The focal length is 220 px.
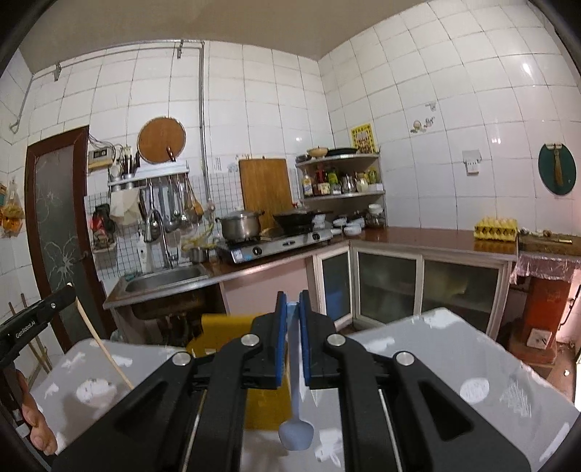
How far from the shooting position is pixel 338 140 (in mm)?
2123

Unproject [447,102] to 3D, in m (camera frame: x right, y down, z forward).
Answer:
(1.144, -0.991, 1.112)

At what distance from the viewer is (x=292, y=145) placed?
75.02 inches

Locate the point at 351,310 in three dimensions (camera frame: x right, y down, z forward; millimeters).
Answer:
(455, 553, 1598)

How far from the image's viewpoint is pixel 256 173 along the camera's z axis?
171.6 centimetres

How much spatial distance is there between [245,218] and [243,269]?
32.7 cm

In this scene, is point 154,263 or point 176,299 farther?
point 154,263

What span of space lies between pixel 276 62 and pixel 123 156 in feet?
5.54

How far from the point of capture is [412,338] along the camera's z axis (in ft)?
1.28

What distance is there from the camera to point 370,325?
4.852 ft

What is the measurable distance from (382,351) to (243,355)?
410 millimetres

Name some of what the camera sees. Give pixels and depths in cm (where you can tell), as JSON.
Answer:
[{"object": "yellow caddy", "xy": [222, 327], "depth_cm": 29.1}, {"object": "table", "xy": [436, 345], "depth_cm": 34.6}, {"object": "blue spoon", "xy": [295, 428]}]

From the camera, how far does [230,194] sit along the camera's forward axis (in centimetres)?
162.7

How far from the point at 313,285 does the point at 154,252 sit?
109.9 centimetres

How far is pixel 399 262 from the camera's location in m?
1.22

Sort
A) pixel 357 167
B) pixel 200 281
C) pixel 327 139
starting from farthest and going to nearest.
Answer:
pixel 327 139, pixel 357 167, pixel 200 281

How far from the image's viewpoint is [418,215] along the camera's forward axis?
5.203 ft

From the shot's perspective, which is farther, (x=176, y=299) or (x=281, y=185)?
(x=281, y=185)
